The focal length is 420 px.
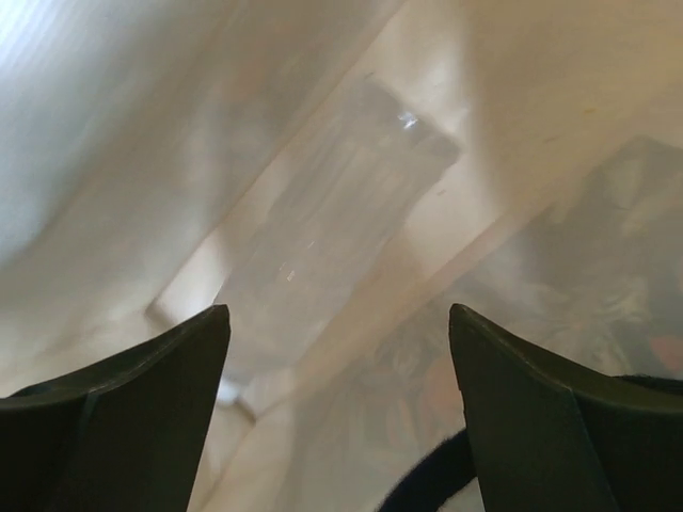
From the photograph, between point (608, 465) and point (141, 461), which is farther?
point (141, 461)

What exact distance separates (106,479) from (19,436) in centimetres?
2.5

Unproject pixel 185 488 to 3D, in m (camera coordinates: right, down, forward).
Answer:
(-0.041, 0.060, 0.109)

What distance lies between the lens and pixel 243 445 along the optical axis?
0.281m

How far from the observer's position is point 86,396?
7.0cm

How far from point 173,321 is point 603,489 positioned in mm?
271

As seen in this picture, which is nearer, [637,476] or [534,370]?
[637,476]

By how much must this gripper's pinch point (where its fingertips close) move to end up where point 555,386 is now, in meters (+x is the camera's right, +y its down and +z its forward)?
(0.041, 0.004, -0.072)

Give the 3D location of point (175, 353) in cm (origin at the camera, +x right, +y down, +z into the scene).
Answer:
(-4.1, 2.3, 10.2)

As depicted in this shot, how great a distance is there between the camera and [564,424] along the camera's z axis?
72mm

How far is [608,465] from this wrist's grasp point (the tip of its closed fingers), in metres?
0.098

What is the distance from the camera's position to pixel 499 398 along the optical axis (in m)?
0.101

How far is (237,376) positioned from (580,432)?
25.0 centimetres

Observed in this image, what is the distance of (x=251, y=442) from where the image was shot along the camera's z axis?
0.283m

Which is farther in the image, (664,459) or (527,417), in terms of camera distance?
(527,417)

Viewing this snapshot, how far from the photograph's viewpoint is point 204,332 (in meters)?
0.123

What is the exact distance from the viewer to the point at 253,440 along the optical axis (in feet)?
0.930

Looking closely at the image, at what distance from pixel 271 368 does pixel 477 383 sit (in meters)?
0.200

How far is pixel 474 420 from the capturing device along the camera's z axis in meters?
0.121

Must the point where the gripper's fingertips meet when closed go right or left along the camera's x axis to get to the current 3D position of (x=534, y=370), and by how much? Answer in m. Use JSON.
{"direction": "right", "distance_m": 0.041}

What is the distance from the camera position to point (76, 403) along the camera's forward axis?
66 millimetres

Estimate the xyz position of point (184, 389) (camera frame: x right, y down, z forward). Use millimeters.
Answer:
(-41, 33, 108)

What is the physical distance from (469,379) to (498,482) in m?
0.030

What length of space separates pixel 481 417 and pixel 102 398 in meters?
0.093
